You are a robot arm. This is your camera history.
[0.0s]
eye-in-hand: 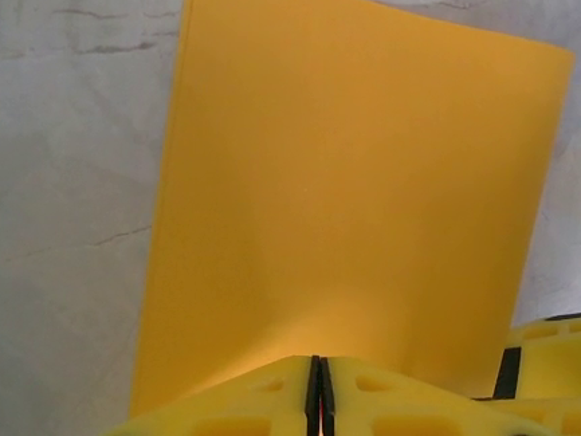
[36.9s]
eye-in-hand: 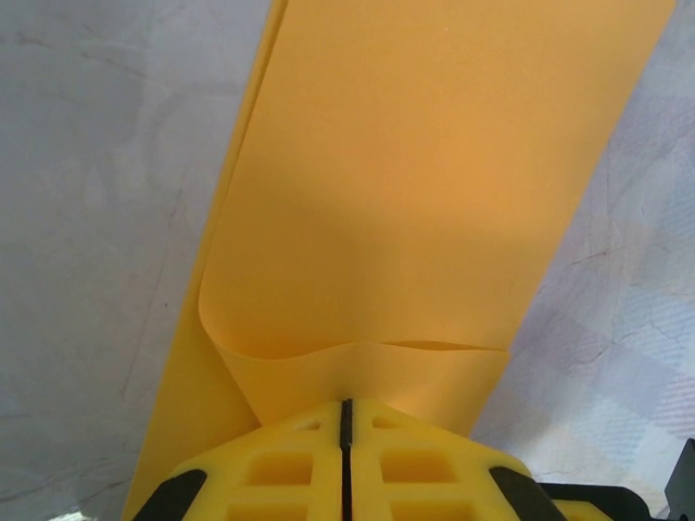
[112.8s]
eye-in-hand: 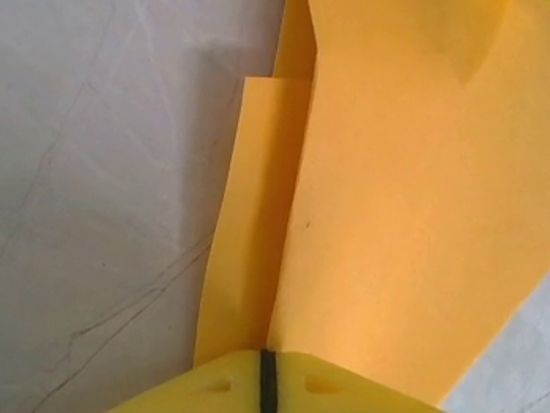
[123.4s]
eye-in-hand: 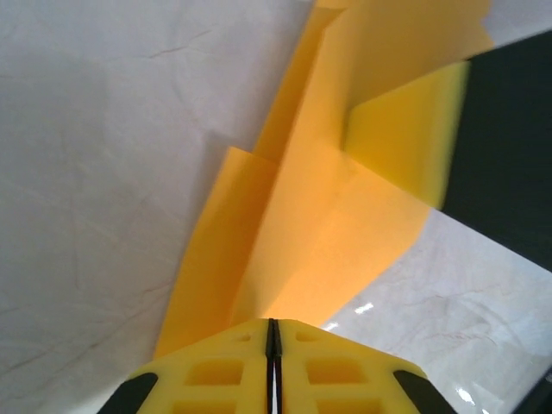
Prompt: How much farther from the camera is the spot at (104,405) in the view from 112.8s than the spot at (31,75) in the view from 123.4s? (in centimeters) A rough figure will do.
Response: 2

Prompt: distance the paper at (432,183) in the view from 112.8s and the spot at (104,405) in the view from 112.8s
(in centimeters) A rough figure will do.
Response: 6

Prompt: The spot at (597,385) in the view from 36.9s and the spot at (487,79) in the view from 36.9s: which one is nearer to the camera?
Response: spot at (487,79) in the view from 36.9s

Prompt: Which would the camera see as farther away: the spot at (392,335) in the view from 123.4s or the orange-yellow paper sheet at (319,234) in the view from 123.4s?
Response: spot at (392,335) in the view from 123.4s

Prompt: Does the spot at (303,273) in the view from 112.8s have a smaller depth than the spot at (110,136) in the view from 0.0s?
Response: No.

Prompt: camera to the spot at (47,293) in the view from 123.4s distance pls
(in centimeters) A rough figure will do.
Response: 7

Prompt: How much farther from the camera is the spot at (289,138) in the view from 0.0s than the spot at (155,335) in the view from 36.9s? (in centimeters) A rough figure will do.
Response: 3

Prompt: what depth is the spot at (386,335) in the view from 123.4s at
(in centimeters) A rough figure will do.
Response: 16

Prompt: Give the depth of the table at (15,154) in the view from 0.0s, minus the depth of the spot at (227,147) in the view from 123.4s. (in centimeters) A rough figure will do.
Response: -2

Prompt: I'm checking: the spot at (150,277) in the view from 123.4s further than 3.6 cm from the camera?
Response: Yes.

